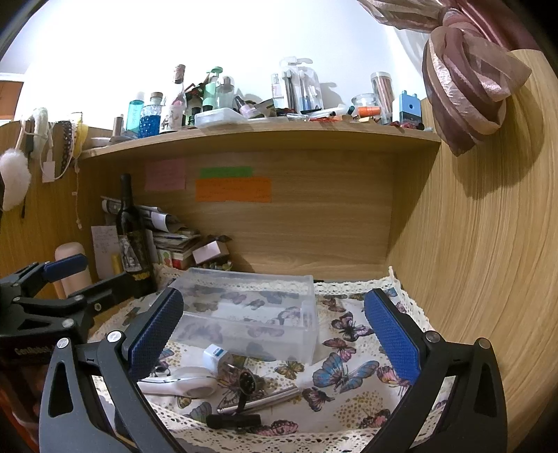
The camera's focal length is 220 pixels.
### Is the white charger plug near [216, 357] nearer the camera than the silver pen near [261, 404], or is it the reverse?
The silver pen.

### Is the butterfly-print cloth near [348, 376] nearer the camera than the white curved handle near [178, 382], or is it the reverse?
The white curved handle.

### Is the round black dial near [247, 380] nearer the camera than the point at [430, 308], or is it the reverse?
The round black dial near [247, 380].

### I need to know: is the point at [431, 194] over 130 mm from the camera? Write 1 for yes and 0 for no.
1

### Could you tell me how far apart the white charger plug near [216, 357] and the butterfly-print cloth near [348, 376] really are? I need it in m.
Approx. 0.183 m.

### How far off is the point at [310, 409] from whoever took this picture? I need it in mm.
Approx. 191 mm.

